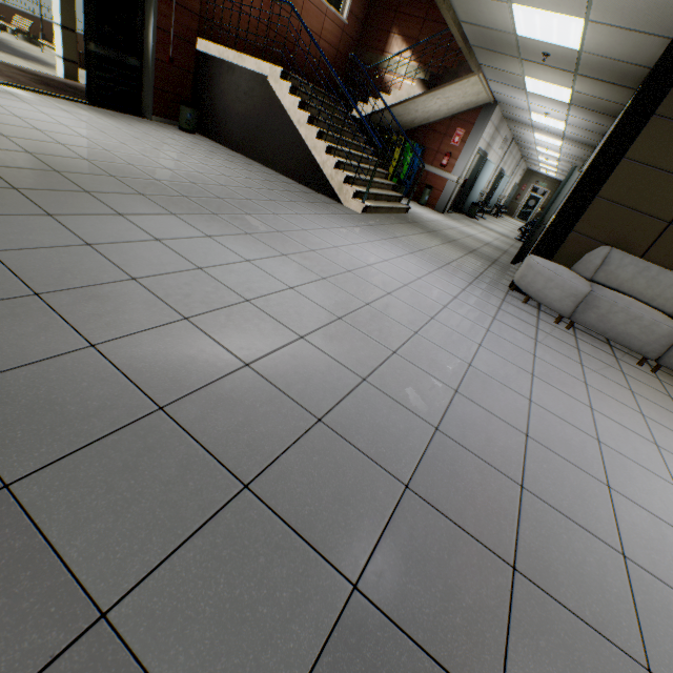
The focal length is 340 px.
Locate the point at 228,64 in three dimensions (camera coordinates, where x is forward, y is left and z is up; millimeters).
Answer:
(7094, 2272, 5730)

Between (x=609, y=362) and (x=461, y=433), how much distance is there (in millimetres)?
3285

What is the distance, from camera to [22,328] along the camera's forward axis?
4.97 ft

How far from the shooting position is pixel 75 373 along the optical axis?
141cm

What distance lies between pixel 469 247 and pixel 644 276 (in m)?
3.44

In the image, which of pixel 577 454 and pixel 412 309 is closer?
pixel 577 454

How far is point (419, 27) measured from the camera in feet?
33.2

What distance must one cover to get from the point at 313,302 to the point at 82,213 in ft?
6.31

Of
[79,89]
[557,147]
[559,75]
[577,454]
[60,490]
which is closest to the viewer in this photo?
[60,490]

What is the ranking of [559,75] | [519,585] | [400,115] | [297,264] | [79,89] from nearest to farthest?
1. [519,585]
2. [297,264]
3. [559,75]
4. [79,89]
5. [400,115]

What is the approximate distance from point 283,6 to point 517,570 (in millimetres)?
11668

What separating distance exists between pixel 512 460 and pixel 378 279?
2.29m

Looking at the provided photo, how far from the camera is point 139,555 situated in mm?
980

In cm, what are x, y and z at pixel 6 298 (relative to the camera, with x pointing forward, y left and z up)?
(163, 160, 19)

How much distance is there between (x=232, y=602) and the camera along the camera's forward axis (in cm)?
96

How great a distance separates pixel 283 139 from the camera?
696cm

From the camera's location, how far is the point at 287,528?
118 centimetres

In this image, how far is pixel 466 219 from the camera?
12.7 m

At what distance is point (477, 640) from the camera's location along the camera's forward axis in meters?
1.09

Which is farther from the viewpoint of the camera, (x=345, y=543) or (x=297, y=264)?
(x=297, y=264)

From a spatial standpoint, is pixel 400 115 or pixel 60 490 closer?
pixel 60 490

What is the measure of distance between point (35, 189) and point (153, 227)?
0.91 m

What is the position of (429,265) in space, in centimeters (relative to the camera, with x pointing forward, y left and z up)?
(496, -137, 105)
